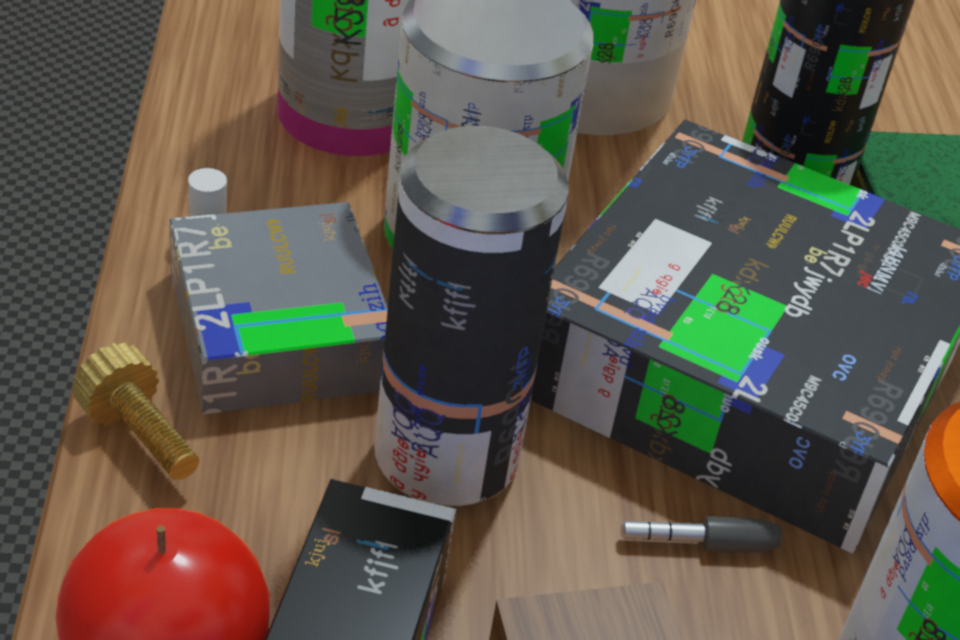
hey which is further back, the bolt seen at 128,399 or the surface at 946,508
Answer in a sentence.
The bolt seen at 128,399 is the farther one.

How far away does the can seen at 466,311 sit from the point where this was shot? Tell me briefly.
Somewhere near 49.7 centimeters.

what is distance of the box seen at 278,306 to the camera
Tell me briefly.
59.1 centimeters, roughly.

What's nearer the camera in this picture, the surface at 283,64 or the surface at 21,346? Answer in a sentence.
I'd say the surface at 283,64.

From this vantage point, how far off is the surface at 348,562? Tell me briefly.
Somewhere near 49.4 centimeters.

